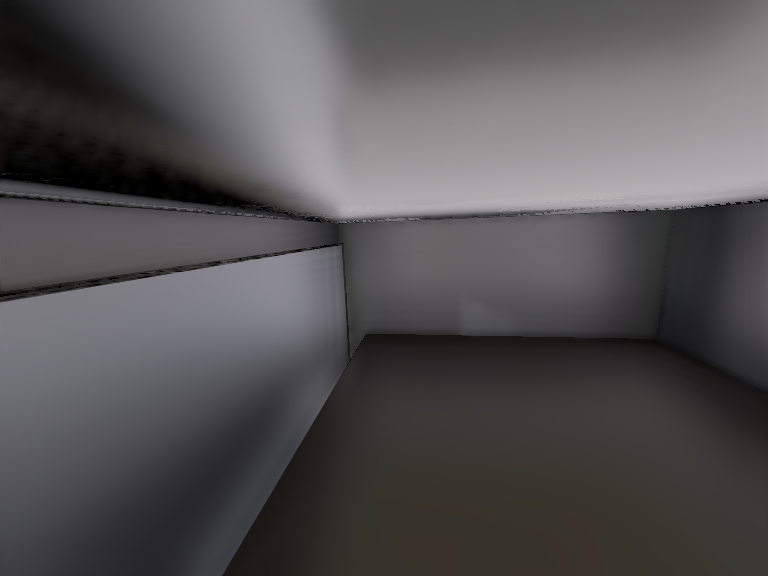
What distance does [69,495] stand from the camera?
0.155 m

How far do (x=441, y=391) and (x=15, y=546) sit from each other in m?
0.469

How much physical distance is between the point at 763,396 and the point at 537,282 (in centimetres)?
39.3

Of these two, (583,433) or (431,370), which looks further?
(431,370)

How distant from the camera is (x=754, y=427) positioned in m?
0.394

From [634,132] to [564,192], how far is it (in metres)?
0.175

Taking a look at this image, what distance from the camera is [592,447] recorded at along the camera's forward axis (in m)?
0.368

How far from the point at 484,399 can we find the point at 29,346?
50.9 centimetres

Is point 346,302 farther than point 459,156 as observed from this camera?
Yes

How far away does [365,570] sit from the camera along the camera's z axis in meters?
0.243

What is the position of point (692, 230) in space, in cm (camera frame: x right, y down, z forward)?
(65.4, -12.2, 60.5)

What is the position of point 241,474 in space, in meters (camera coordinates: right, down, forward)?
(-0.149, 0.195, 0.298)

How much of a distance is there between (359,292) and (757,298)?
77.0 centimetres

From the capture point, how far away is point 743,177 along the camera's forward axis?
0.634 feet

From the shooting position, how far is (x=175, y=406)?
221 millimetres

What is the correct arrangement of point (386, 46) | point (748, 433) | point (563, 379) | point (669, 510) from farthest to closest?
point (563, 379)
point (748, 433)
point (669, 510)
point (386, 46)

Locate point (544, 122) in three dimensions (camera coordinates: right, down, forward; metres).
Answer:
(0.044, -0.045, 0.078)

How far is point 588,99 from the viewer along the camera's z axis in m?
0.065

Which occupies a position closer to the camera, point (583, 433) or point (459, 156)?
point (459, 156)

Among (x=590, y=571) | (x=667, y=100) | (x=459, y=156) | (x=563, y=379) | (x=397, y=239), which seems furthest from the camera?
(x=397, y=239)

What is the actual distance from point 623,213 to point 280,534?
0.867m

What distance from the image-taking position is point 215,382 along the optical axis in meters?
0.263

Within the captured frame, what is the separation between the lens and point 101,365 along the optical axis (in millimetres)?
171
